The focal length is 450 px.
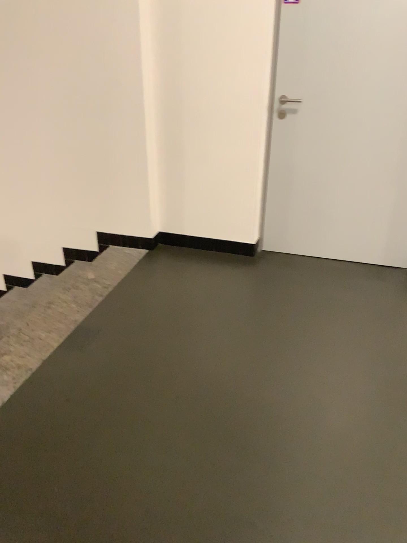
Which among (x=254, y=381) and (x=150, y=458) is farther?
(x=254, y=381)

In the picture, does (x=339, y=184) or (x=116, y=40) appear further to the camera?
(x=339, y=184)

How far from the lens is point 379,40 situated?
246 centimetres

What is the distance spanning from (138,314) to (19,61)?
181cm

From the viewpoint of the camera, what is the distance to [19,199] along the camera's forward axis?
3.35 metres

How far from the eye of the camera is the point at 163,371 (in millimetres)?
2072

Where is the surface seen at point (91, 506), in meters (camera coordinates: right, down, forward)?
(-0.36, 0.79, 1.48)

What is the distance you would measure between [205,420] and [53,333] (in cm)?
96

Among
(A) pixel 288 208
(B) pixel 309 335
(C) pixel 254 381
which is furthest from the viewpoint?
(A) pixel 288 208

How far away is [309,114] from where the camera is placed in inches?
108

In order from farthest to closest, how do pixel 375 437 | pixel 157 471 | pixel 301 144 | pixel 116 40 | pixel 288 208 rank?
pixel 288 208
pixel 301 144
pixel 116 40
pixel 375 437
pixel 157 471

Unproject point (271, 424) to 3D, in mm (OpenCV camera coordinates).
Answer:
(274, 631, 1801)

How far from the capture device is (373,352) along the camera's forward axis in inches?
87.1

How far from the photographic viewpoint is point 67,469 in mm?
1602

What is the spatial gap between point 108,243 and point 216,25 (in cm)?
162

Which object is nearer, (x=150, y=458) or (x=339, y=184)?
(x=150, y=458)

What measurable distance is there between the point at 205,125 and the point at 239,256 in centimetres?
90

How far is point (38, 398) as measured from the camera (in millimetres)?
1901

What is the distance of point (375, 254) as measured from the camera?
3.00m

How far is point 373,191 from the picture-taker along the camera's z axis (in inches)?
111

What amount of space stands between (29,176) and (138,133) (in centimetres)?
92

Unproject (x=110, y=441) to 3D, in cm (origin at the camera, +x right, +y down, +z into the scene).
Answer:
(-35, 66, 171)

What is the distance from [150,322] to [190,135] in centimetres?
125
